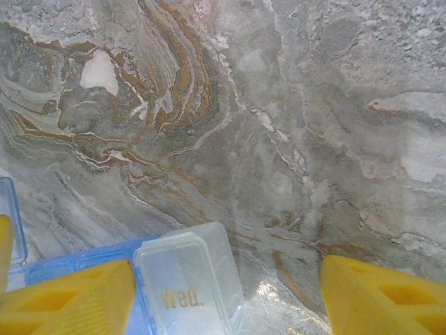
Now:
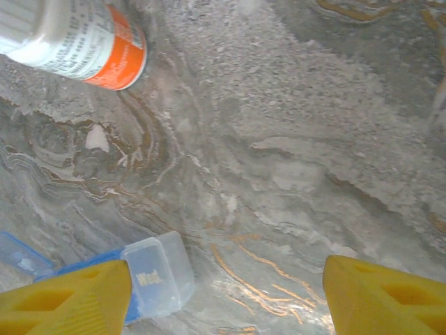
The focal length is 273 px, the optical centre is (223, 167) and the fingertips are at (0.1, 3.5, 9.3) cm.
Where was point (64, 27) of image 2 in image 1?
out of view
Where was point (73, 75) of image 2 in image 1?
out of view
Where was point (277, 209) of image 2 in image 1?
[401, 210]
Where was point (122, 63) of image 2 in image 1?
out of view
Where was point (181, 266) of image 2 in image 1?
[230, 281]
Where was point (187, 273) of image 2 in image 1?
[237, 291]
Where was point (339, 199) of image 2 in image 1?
out of view
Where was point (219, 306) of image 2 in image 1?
out of view
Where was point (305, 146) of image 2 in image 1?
out of view
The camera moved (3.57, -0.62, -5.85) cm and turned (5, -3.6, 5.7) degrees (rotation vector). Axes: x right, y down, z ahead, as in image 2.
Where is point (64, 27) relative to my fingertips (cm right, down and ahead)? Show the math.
Match in image 1: out of view, so can't triangulate
Depth ≈ 11.5 cm
Right of the camera = (x - centre x) × depth / focal length = (64 - 223) × 11.5 / 273 = -6.7 cm
Down from the camera = (y - centre y) × depth / focal length = (27 - 167) × 11.5 / 273 = -5.9 cm
From the fingertips = (right, down, depth) - fingertips = (-6.7, -5.9, 11.5) - (0.1, 3.5, 9.3) = (-6.8, -9.4, 2.2) cm
Between the fingers? no
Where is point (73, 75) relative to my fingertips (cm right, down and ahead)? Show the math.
Match in image 1: out of view, so can't triangulate
Depth ≈ 13.9 cm
Right of the camera ≈ -7.8 cm
Down from the camera ≈ -4.7 cm
From the fingertips = (right, down, depth) - fingertips = (-7.8, -4.7, 13.9) - (0.1, 3.5, 9.3) = (-7.9, -8.2, 4.6) cm
Between the fingers? no
